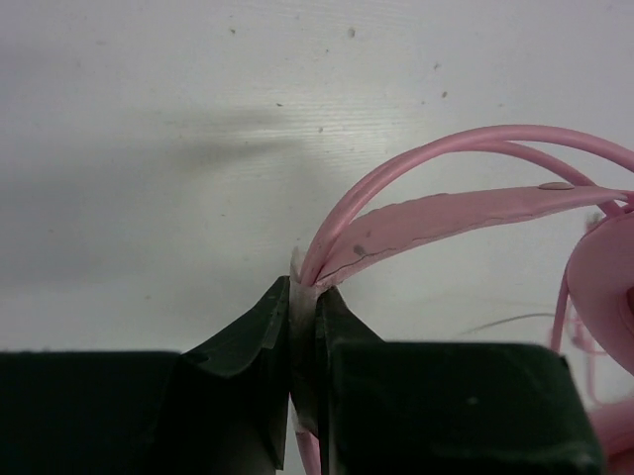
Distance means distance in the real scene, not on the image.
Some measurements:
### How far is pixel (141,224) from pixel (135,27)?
14.1 cm

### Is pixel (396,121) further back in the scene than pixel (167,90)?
yep

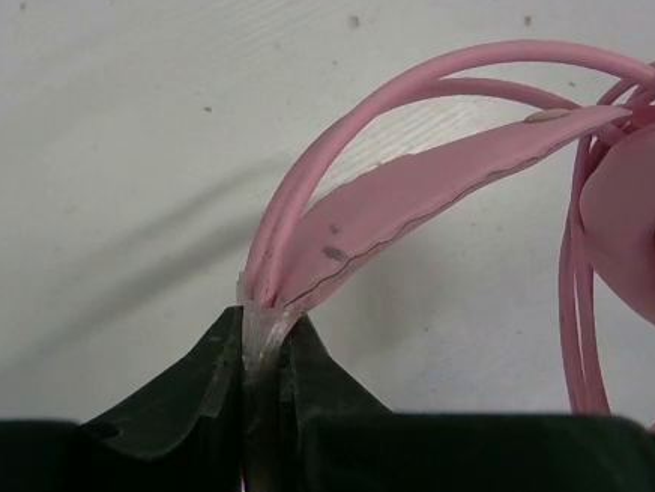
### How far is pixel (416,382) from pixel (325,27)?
21.0 cm

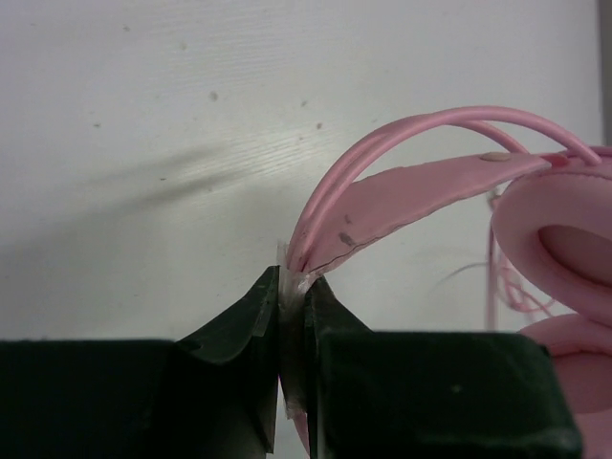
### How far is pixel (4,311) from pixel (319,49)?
35.3 cm

